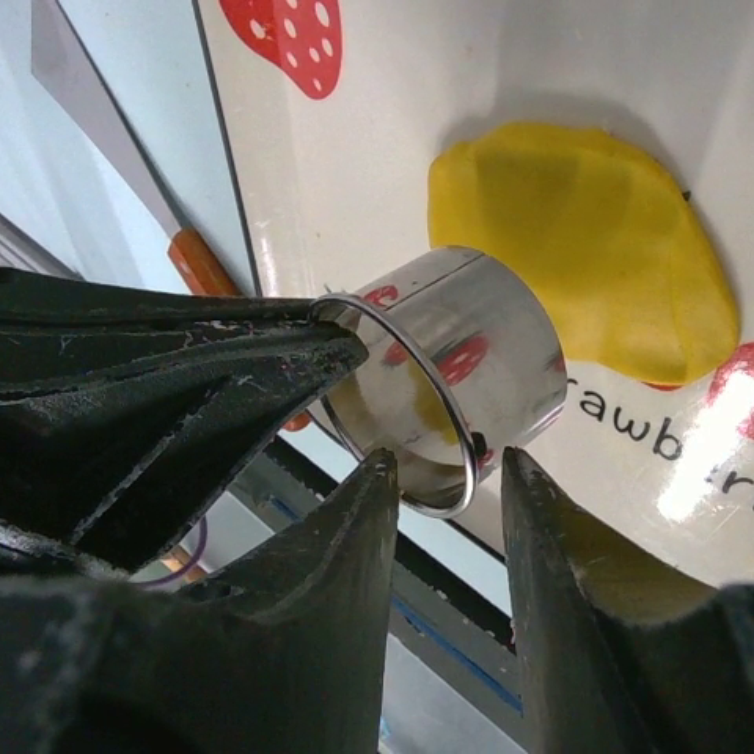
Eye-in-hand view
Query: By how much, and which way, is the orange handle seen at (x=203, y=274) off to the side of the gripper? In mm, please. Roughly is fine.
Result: 126 mm to the left
